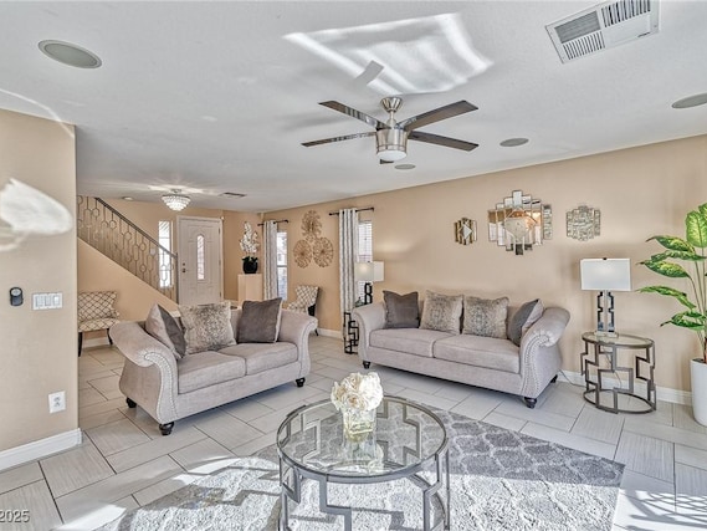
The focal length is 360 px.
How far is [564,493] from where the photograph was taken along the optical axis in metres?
2.22

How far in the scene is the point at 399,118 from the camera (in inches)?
113

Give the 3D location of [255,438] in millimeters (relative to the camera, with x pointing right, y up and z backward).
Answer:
(-800, -1406, -2972)

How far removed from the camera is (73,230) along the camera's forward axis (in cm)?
294

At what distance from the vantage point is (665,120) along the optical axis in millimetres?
2975

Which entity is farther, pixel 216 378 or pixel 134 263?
pixel 134 263

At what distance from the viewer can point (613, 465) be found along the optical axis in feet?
8.12

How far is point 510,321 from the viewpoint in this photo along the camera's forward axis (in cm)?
419

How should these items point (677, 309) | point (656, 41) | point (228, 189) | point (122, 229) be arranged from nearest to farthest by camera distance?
1. point (656, 41)
2. point (677, 309)
3. point (228, 189)
4. point (122, 229)

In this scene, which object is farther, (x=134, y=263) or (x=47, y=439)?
(x=134, y=263)

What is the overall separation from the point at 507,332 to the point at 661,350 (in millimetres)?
1419

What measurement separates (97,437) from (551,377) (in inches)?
167

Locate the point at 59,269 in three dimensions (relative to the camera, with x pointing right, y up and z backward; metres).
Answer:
(-2.29, -0.03, -2.85)

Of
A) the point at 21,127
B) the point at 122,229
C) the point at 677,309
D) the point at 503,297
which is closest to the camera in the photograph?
the point at 21,127

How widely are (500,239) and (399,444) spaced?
329 cm

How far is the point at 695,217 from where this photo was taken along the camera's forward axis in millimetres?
2992

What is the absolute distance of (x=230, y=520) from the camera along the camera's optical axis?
80.3 inches

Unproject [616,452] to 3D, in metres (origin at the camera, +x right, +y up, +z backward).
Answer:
(1.93, -1.36, -2.65)

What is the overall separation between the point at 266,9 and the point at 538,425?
3.51m

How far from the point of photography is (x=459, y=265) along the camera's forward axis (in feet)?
16.6

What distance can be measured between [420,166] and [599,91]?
2115 mm

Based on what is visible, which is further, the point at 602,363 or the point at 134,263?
the point at 134,263

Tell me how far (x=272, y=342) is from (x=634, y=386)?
152 inches
